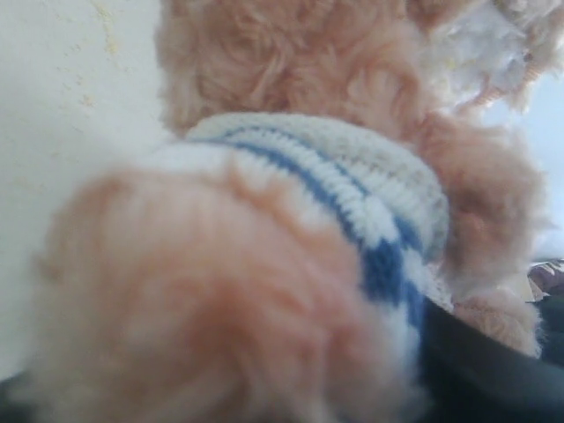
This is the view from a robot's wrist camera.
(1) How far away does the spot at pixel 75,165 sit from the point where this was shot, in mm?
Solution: 266 millimeters
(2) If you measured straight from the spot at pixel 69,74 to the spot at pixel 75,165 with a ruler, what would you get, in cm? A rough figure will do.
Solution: 6 centimeters
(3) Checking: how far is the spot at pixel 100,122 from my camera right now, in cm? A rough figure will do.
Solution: 29 centimeters
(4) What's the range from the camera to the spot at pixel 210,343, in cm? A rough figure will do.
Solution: 6 centimeters
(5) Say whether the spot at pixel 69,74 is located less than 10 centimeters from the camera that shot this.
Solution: No
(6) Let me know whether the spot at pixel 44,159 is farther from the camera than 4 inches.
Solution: Yes
